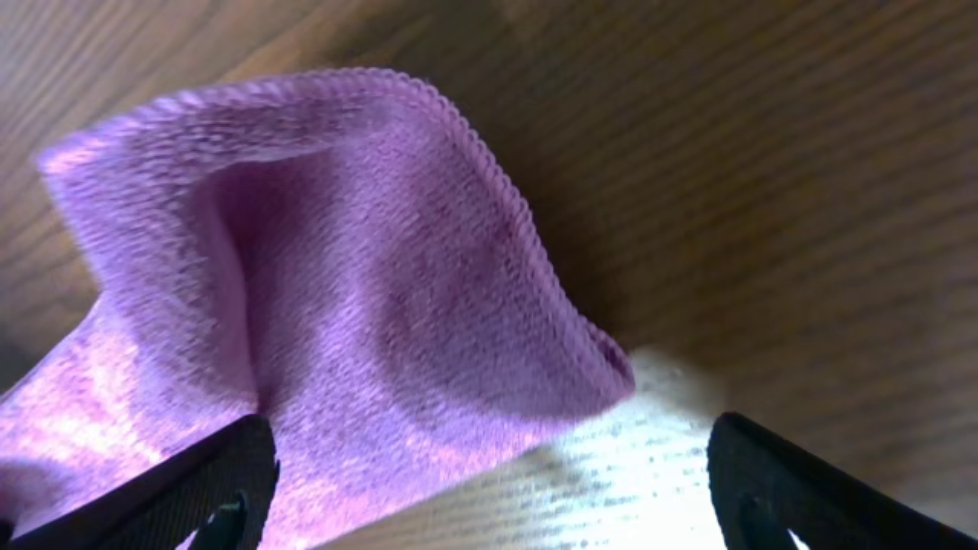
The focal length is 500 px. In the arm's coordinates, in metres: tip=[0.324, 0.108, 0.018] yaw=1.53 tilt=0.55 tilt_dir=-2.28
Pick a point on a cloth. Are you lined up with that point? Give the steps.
Cloth: pixel (294, 207)
Spot straight below the gripper: (517, 423)
Offset right in the picture ~ -0.056 m
Offset up in the picture ~ 0.048 m
Picture right, in the arm's axes = (cos(yaw), sin(yaw)) = (cos(1.53), sin(1.53)) = (0.041, 0.999)
Picture up, in the arm's axes = (-sin(yaw), cos(yaw)) = (-0.999, 0.041)
Move = offset right * picture right + offset up * picture up = -0.056 * (0.041, 0.999) + 0.048 * (-0.999, 0.041) = (-0.050, -0.054) m
Target = tip + move = (0.324, 0.108) + (-0.050, -0.054) = (0.274, 0.054) m
Distance to move = sqrt((-0.050)**2 + (-0.054)**2) = 0.074 m
Lined up (within 0.02 m)? 0.074 >= 0.02, so no
